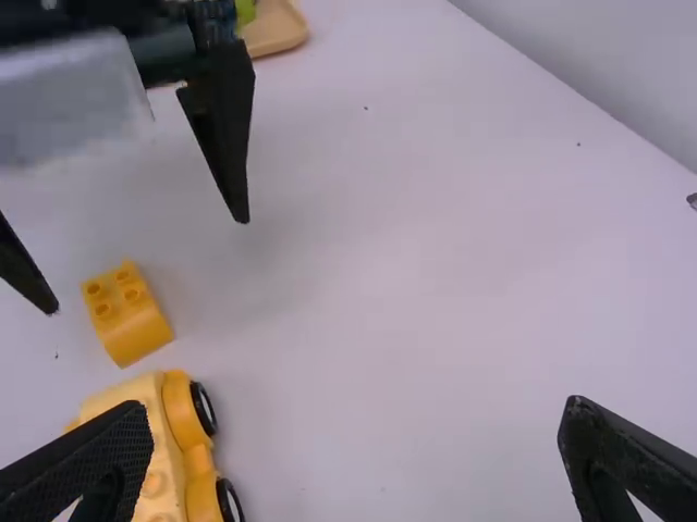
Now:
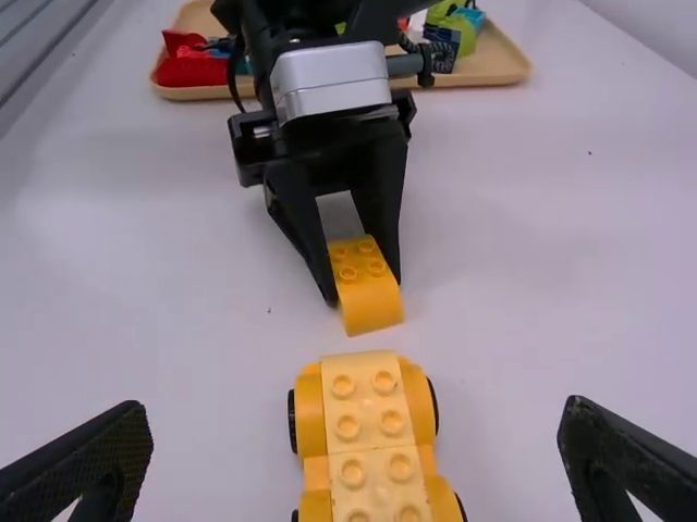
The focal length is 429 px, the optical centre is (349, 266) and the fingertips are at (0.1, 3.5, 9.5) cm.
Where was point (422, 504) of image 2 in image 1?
[171, 509]
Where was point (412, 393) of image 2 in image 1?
[172, 406]
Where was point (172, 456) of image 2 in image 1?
out of view
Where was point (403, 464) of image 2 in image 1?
[154, 479]
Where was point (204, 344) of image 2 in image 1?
out of view
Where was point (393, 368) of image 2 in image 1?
[149, 389]
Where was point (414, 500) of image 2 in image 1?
[163, 509]
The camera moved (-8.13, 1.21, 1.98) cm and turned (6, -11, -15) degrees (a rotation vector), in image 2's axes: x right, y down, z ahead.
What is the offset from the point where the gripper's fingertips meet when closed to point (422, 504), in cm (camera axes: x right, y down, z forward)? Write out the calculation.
Same point in image 1: (171, 509)
Lens distortion: small
With the camera's turn undone = (171, 509) rotated by (-6, 11, 15) degrees = (193, 506)
Shift in x = 193 - 422 = -229 px
Pixels from centre = 193 - 349 = -156 px
Depth = (focal length × move right - pixels from centre × move ahead) / shift = (429 × (-8.13) - (-156) × 1.98) / (-229) = (-3487.77 - (-308.88)) / (-229) = -3178.89 / (-229) = 13.9 cm
Right of the camera = (x - centre x) × depth / focal length = (422 - 349) × 13.9 / 429 = 2.4 cm
Down from the camera = (y - centre y) × depth / focal length = (504 - 266) × 13.9 / 429 = 7.7 cm
Offset = (right, down, depth) - fingertips = (2.4, 7.7, 13.9) - (0.1, 3.5, 9.5) = (2.3, 4.2, 4.4) cm
Is that point where the fingertips would close? no
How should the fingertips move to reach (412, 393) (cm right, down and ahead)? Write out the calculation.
Same point in image 1: (172, 406)
Lens distortion: small
With the camera's turn undone = (172, 406) rotated by (-6, 11, 15) degrees = (223, 407)
Shift in x = 223 - 412 = -189 px
Pixels from centre = 223 - 349 = -126 px
Depth = (focal length × move right - pixels from centre × move ahead) / shift = (429 × (-8.13) - (-126) × 1.98) / (-189) = (-3487.77 - (-249.48)) / (-189) = -3238.29 / (-189) = 17.1 cm
Right of the camera = (x - centre x) × depth / focal length = (412 - 349) × 17.1 / 429 = 2.5 cm
Down from the camera = (y - centre y) × depth / focal length = (393 - 266) × 17.1 / 429 = 5.1 cm
Offset = (right, down, depth) - fingertips = (2.5, 5.1, 17.1) - (0.1, 3.5, 9.5) = (2.4, 1.6, 7.6) cm
Is that point where the fingertips would close? no
